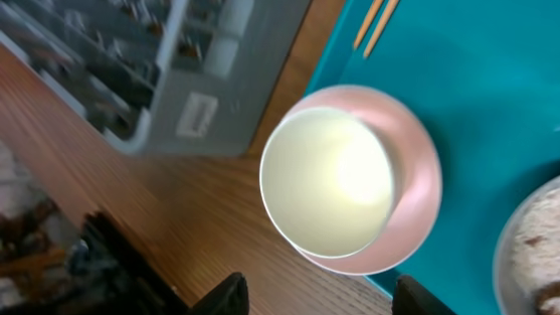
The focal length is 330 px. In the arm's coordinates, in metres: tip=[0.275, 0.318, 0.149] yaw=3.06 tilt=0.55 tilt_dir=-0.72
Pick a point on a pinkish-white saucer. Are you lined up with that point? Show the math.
Pinkish-white saucer: pixel (365, 102)
Spot straight below the gripper: (381, 232)
Gap right in the image ≈ -0.024 m
Gap up in the image ≈ 0.065 m
Image right, in the arm's axes = (cos(yaw), sin(yaw)) = (cos(3.06), sin(3.06)) = (-0.997, 0.082)
Image up, in the arm's axes = (-sin(yaw), cos(yaw)) = (-0.082, -0.997)
Move = gap right × image right + gap up × image up = -0.024 × (-0.997, 0.082) + 0.065 × (-0.082, -0.997) = (0.019, -0.067) m
Goal = tip + move = (0.275, 0.318) + (0.019, -0.067) = (0.294, 0.251) m
Distance to move = √(0.019² + (-0.067)²) = 0.070 m
Lined up (within 0.02 m)? 0.070 ≥ 0.02, so no
